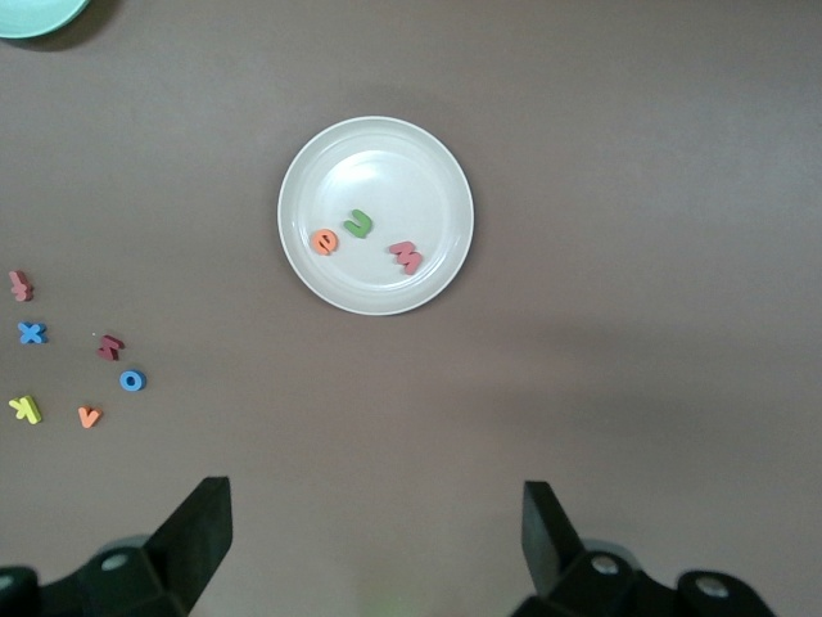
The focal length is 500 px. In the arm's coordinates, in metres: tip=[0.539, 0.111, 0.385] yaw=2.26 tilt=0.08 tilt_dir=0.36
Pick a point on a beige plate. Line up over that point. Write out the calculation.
Beige plate: pixel (375, 167)
Where the gripper would land: (409, 299)
Gap right in the image: about -0.033 m
Gap up in the image: about 0.136 m
Image right, in the arm's axes = (cos(yaw), sin(yaw)) = (cos(2.26), sin(2.26)) = (-0.636, 0.772)
Image up, in the arm's axes = (-sin(yaw), cos(yaw)) = (-0.772, -0.636)
Move = gap right * image right + gap up * image up = -0.033 * (-0.636, 0.772) + 0.136 * (-0.772, -0.636) = (-0.084, -0.112) m
Target = tip + move = (0.539, 0.111) + (-0.084, -0.112) = (0.455, -0.001) m
Distance to move = sqrt((-0.084)^2 + (-0.112)^2) = 0.140 m
Lined up already (within 0.02 m)? 0.140 >= 0.02, so no
